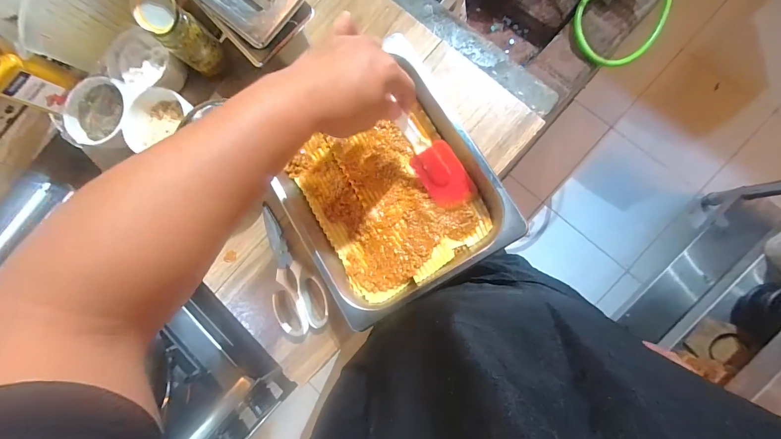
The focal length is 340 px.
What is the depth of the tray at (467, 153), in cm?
46.7
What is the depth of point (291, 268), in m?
0.502
